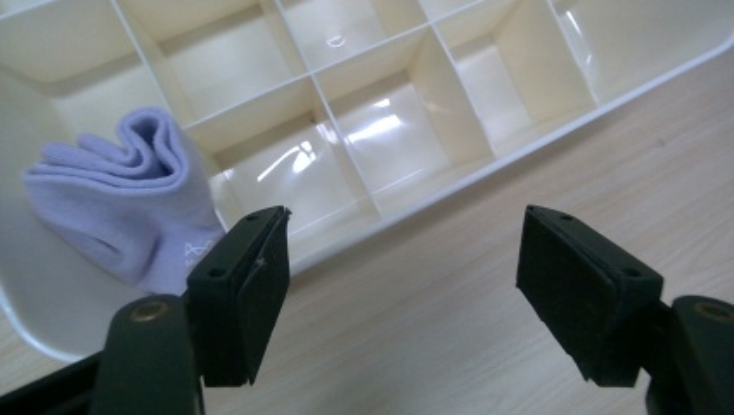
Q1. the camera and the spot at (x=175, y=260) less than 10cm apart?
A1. No

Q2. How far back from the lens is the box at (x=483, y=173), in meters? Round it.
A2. About 0.13m

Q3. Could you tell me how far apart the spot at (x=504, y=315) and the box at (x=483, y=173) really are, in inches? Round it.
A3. About 5in

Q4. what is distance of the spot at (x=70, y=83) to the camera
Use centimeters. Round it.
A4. About 18cm

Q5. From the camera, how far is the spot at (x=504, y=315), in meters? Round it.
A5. About 0.21m

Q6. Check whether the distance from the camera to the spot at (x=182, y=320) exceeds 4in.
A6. No

